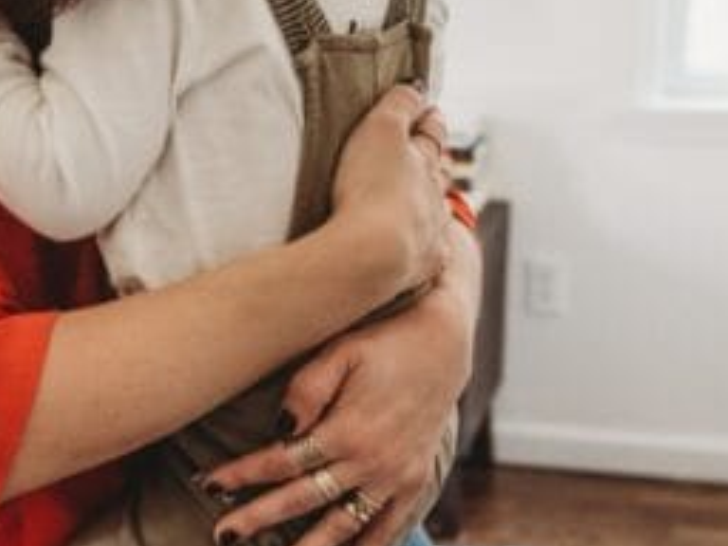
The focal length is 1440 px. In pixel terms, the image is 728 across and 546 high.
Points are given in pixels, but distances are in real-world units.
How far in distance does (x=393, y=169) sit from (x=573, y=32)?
2222 millimetres

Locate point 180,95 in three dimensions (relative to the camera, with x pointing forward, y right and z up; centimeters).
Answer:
(73, -9, 9)

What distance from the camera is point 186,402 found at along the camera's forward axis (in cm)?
65

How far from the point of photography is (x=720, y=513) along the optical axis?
297cm

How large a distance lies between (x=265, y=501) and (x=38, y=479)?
145mm

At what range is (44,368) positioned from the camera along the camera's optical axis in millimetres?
613

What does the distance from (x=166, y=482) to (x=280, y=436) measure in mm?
67

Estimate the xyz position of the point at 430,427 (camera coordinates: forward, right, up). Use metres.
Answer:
(0.79, 0.03, -0.08)

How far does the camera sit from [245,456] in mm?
748

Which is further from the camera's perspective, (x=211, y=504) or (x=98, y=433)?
(x=211, y=504)

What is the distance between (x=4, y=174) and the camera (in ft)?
2.17

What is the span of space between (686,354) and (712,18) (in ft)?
2.17

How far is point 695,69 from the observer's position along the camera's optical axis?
2993mm

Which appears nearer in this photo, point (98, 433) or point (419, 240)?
point (98, 433)

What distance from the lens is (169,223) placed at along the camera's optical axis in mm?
731

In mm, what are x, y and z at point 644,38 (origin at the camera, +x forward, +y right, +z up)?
(2903, 520, 448)

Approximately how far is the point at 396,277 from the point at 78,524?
21 centimetres

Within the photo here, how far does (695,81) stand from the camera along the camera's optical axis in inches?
118

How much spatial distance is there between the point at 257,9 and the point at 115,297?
165 mm

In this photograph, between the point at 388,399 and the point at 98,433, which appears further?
the point at 388,399

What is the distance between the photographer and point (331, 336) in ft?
2.43
